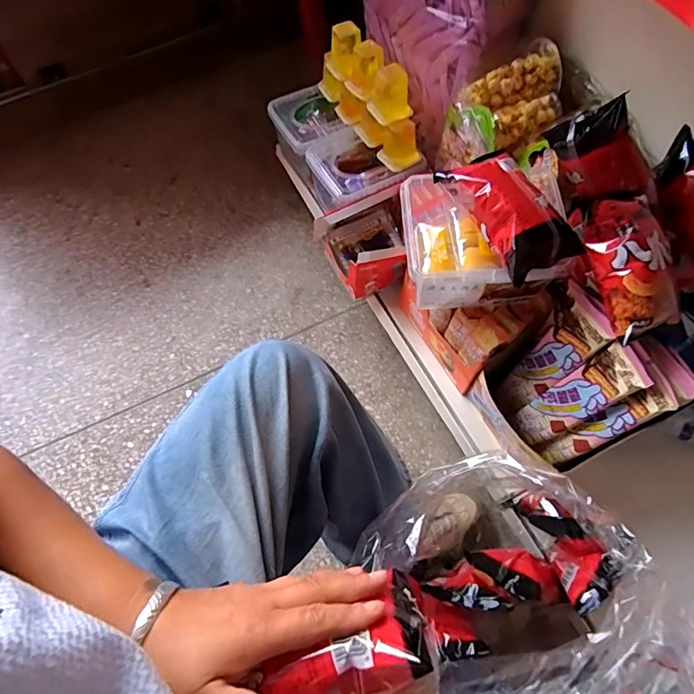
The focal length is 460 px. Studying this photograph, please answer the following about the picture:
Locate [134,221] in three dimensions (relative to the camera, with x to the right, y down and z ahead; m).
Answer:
(-0.505, -0.298, 1.103)

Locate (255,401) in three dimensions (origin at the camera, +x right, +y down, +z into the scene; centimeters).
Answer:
(-9.7, 5.7, 48.9)

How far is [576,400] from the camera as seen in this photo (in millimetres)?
607

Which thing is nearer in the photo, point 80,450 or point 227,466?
point 227,466

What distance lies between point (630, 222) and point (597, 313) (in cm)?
10.8

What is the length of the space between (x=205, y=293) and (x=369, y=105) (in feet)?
1.639

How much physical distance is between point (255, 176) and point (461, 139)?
0.561 metres

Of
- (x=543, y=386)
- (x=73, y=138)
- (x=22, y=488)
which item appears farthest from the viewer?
(x=73, y=138)

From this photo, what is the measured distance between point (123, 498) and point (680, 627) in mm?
596

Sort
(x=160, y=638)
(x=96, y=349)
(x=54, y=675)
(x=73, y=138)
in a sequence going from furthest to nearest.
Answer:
(x=73, y=138)
(x=96, y=349)
(x=160, y=638)
(x=54, y=675)

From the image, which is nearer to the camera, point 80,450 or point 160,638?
point 160,638

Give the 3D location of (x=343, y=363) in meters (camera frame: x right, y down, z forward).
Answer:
(-0.008, 0.033, 0.935)

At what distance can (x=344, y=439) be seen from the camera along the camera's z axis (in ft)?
1.893

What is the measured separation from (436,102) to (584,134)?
14.15 inches

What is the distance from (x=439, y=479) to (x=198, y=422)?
27.0 cm

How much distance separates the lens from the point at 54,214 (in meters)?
1.137

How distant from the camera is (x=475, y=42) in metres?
0.708

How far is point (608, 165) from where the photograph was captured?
0.561 m

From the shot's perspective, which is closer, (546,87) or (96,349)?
(546,87)

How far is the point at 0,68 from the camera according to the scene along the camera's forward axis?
1.174 m

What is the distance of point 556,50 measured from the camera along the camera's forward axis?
2.282 ft

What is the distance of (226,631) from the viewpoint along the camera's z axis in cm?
27.0

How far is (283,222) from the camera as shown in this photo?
1.098 meters
